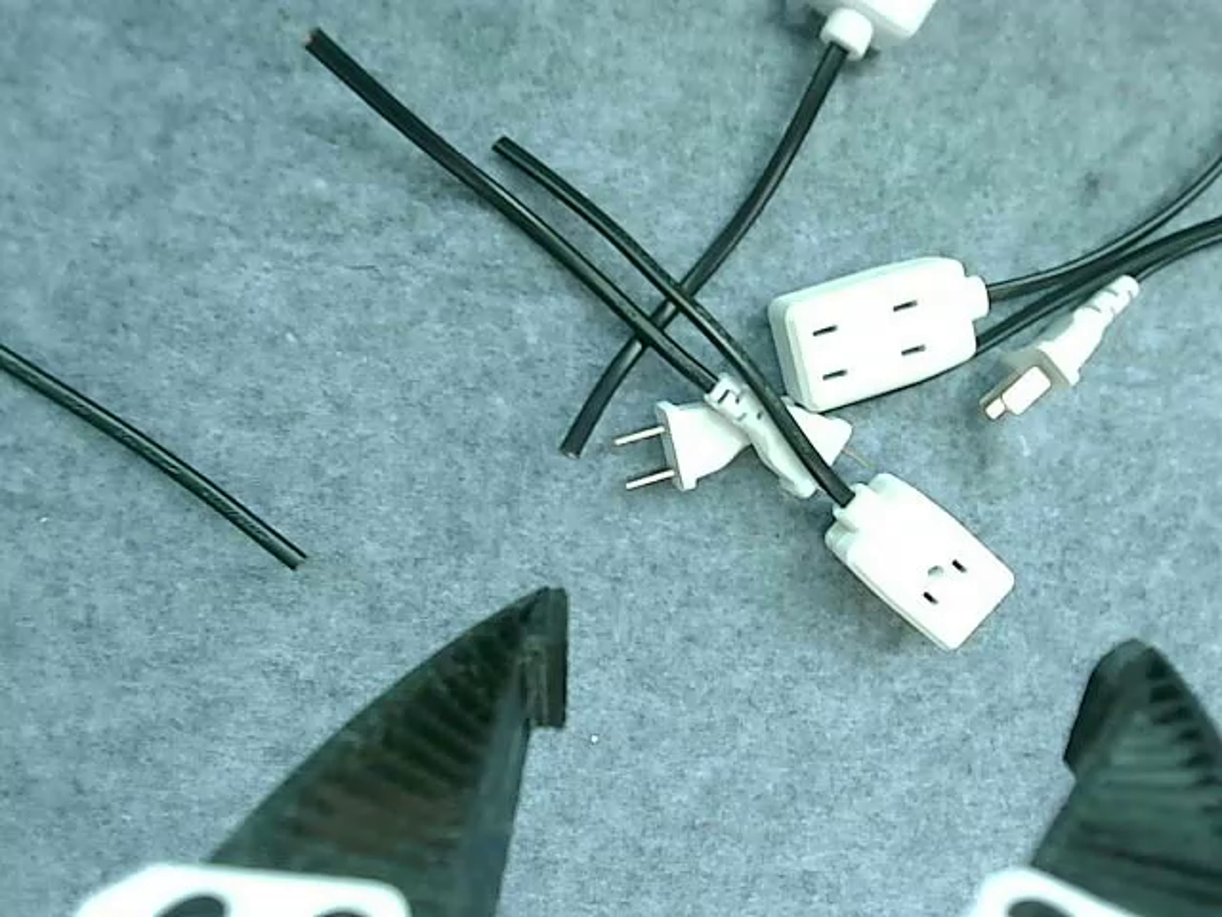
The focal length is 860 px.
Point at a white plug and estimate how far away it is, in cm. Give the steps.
Pixel: (1051, 363)
Edge pixels: (984, 410), (1113, 319)
Apparent size = √((1113 − 984)² + (410 − 319)²) = 158 px
Physical size ≈ 4.2 cm
Depth = focal length × physical size ÷ apparent size = 860 × 4.2 ÷ 158 = 22.9 cm
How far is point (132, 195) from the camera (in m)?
0.214
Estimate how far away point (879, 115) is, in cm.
23.1
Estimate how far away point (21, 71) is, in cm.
20.5
